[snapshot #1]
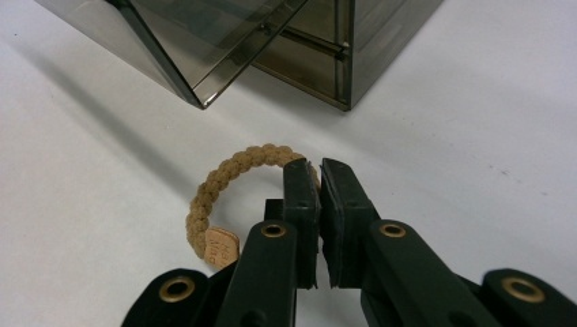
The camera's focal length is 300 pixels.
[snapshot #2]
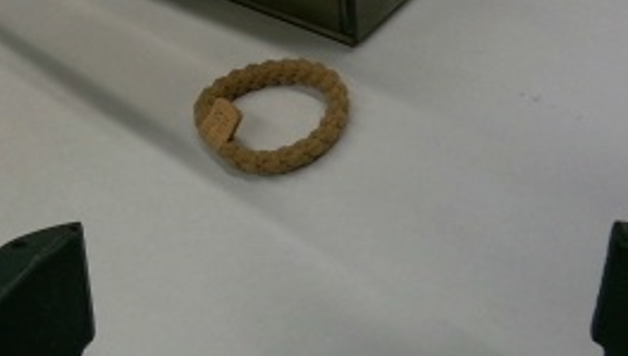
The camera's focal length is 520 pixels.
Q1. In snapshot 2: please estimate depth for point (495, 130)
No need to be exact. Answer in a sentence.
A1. The range from the camera to point (495, 130) is 18 cm.

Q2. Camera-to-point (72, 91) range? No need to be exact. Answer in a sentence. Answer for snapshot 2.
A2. Point (72, 91) lies at roughly 22 cm from the camera.

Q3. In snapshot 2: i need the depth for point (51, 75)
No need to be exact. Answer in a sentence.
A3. The scene depth at point (51, 75) is 23 cm.

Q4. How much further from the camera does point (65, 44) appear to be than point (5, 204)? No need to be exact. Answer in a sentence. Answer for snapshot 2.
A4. Relative to the camera, point (65, 44) is deeper than point (5, 204) by 6 cm.

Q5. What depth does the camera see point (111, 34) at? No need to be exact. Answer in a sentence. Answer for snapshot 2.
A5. Point (111, 34) is at a depth of 25 cm.

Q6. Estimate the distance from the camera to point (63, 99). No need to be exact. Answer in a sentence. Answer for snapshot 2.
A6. The depth of point (63, 99) is 22 cm.

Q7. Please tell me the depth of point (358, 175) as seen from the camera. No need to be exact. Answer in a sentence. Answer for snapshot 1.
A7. Point (358, 175) appears at a camera distance of 13 cm.

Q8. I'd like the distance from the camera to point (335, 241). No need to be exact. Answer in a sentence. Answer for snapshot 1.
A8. The distance between the lens and point (335, 241) is 8 cm.

